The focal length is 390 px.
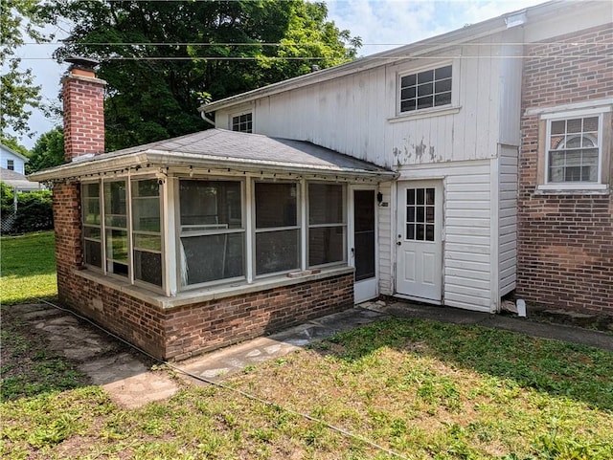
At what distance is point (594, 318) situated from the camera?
6.19 metres

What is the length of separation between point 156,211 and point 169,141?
1095 mm

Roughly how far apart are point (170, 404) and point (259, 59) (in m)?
13.7

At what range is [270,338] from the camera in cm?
564

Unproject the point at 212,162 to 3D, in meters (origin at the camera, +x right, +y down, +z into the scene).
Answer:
(-1.13, -0.81, 4.66)

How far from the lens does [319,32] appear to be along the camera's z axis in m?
18.7

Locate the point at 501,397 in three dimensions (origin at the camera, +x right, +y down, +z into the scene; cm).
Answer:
(190, 163, 380)

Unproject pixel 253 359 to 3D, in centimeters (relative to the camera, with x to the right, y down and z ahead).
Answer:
(-66, 161, 487)

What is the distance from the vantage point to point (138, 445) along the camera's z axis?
10.3 ft

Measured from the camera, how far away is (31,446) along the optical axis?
10.3 feet

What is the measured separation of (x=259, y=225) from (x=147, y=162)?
6.48 ft

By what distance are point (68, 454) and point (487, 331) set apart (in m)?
5.23

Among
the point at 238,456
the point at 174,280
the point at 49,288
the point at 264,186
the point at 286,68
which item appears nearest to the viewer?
the point at 238,456

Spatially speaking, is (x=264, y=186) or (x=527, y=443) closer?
(x=527, y=443)

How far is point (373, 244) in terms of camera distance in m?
7.82

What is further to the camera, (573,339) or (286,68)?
(286,68)

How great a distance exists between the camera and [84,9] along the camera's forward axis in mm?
14727

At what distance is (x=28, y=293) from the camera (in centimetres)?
860

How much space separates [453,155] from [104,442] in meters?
6.27

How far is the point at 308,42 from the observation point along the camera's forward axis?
16.6 m

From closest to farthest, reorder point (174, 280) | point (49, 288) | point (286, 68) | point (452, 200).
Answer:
point (174, 280), point (452, 200), point (49, 288), point (286, 68)

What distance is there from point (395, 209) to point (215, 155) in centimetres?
404

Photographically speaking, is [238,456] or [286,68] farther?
[286,68]
